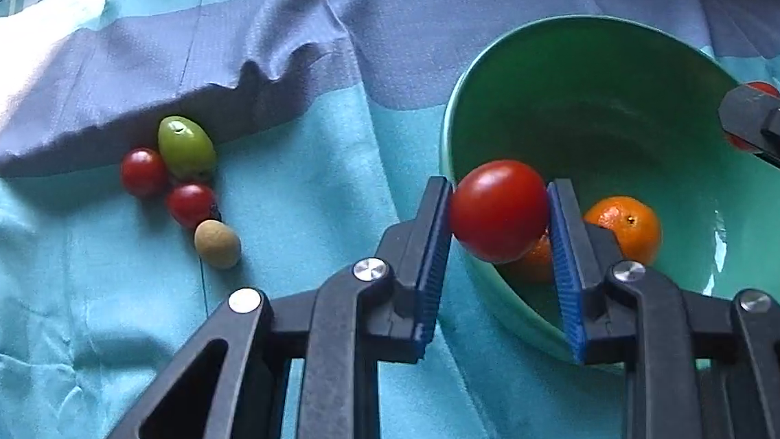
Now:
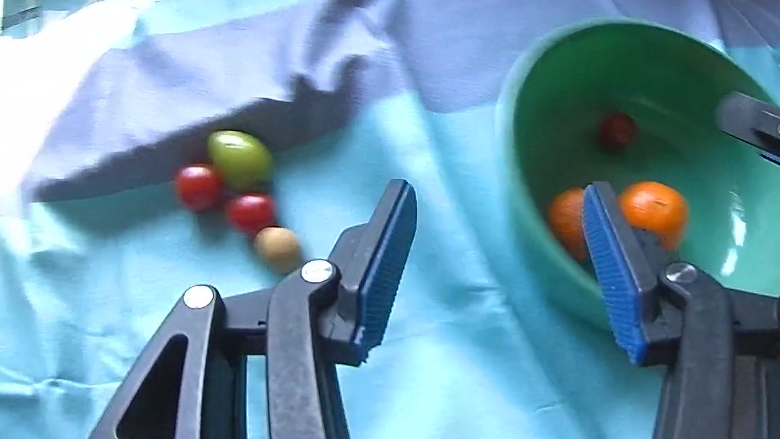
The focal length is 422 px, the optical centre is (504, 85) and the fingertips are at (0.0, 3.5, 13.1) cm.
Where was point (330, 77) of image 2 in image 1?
[281, 66]
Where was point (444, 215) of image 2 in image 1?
[382, 218]
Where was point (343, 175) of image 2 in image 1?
[287, 169]
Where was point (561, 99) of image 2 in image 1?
[529, 101]
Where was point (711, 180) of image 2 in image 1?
[691, 196]
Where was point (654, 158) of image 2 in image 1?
[629, 170]
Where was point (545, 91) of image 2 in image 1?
[510, 89]
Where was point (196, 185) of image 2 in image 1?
[140, 170]
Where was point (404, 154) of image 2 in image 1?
[347, 151]
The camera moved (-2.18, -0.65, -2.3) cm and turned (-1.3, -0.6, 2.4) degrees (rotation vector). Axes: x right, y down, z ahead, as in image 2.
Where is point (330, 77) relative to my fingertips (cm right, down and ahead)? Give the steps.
Same point in image 1: (281, 66)
Lens distortion: too large to triangulate
Estimated depth ≈ 25.5 cm
Right of the camera ≈ -11.2 cm
Down from the camera ≈ -0.5 cm
From the fingertips = (right, down, depth) - fingertips = (-11.2, -0.5, 25.5) - (0.0, 3.5, 13.1) = (-11.2, -4.0, 12.4) cm
Between the fingers? no
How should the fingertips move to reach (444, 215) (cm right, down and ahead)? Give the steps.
Same point in image 1: (382, 218)
Lens distortion: too large to triangulate
Estimated depth ≈ 21.0 cm
Right of the camera ≈ -3.1 cm
Down from the camera ≈ 6.7 cm
From the fingertips = (right, down, depth) - fingertips = (-3.1, 6.7, 21.0) - (0.0, 3.5, 13.1) = (-3.1, 3.2, 7.9) cm
Between the fingers? no
